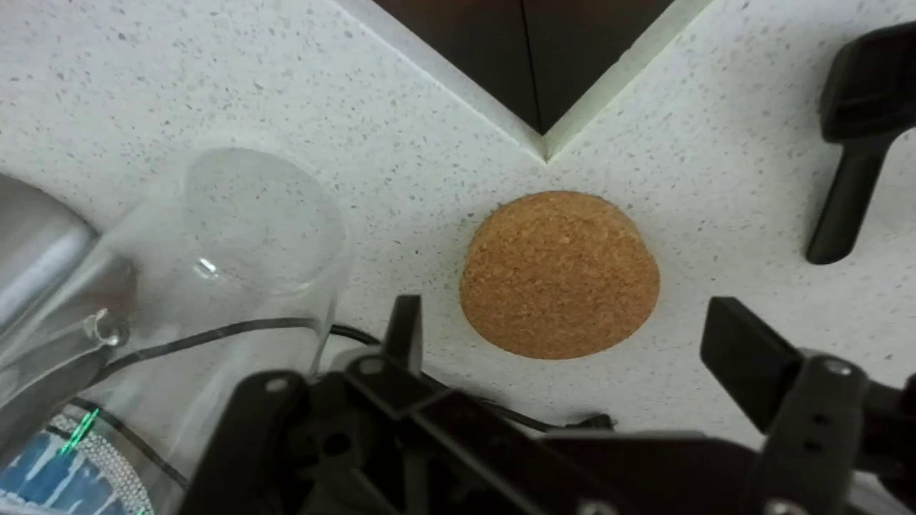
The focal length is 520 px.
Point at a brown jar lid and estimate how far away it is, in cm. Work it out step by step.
Pixel: (561, 269)
Edges: (463, 275), (658, 275)
Size in pixels = 658 - 463 = 195 px
Real size ~ 10.8 cm
Depth = focal length * real size / size in pixels = 520 * 10.8 / 195 = 28.8 cm
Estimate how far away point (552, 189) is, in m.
0.293
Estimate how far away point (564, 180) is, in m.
0.289
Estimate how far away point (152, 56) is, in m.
0.257
